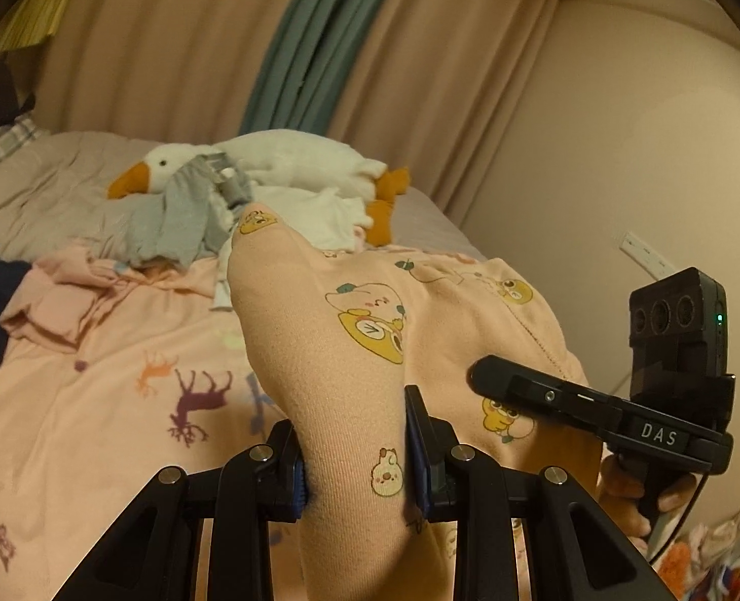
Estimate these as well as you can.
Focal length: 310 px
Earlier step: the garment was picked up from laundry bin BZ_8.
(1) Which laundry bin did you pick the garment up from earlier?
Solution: Laundry bin BZ_8
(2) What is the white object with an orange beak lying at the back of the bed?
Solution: It is a plush toy that looks like a goose or duck.
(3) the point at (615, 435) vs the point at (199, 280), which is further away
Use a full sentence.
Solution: Between the point at (199, 280) and the point at (615, 435), the one that lies farther from the camera is the point at (199, 280).
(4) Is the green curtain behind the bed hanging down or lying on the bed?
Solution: Hanging down
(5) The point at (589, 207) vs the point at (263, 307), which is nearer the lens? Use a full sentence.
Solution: Between the point at (589, 207) and the point at (263, 307), the one more in the foreground is the point at (263, 307).
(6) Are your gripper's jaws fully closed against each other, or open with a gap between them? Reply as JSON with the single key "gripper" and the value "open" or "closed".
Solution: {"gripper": "open"}
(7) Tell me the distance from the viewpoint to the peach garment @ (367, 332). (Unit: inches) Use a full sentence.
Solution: From the viewpoint of this photo, the peach garment @ (367, 332) is 4.1 inches away.
